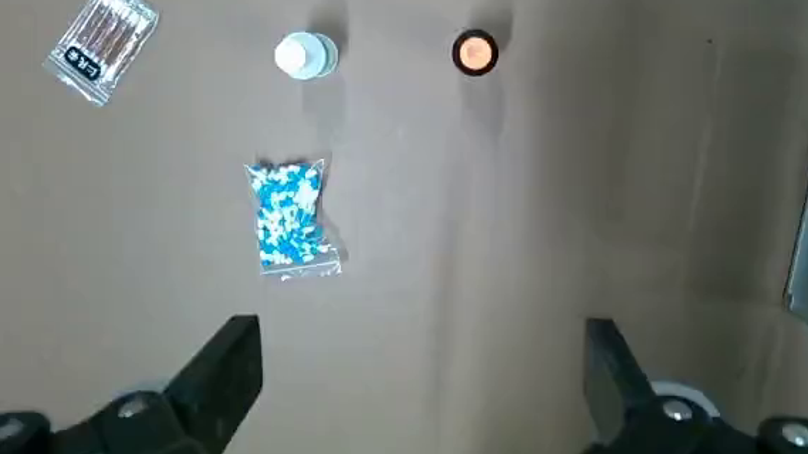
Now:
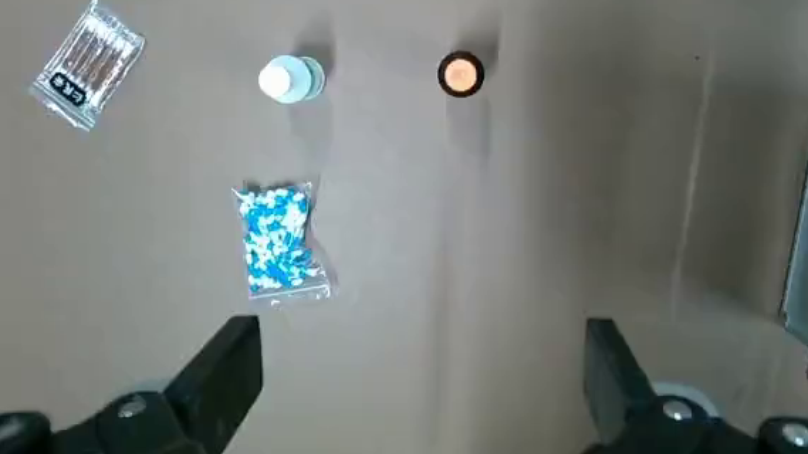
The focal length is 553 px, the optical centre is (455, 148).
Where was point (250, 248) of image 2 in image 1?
[262, 224]
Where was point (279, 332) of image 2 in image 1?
[288, 309]
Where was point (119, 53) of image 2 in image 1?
[134, 28]
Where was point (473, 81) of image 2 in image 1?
[488, 59]
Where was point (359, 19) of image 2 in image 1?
out of view
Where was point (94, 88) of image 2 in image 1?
[108, 63]
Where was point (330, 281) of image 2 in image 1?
[340, 258]
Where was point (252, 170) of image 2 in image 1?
[264, 146]
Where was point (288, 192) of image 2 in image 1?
[301, 168]
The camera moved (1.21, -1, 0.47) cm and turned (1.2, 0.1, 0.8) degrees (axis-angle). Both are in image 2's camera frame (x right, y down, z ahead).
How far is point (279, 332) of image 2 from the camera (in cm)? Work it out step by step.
Match in image 1: (288, 309)
Lens distortion: small
With the camera's turn undone = (288, 309) rotated by (-1.2, -0.1, -0.8) degrees = (288, 324)
Parallax in x = 288 - 279 = 9 px, too small to triangulate
Depth by eye ≈ 64.0 cm
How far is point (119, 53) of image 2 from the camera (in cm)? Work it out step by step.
Match in image 1: (134, 28)
Lens distortion: small
With the camera's turn undone = (134, 28) rotated by (-1.2, -0.1, -0.8) degrees = (133, 44)
Parallax in x = 133 - 119 = 14 px
Pixels from centre = 133 - 455 = -322 px
Depth = (focal length * move right - pixels from centre * move ahead) / parallax = (553 * 1.21 - (-322) * 0.47) / 14 = (669.13 - (-151.34)) / 14 = 820.47 / 14 = 58.6 cm
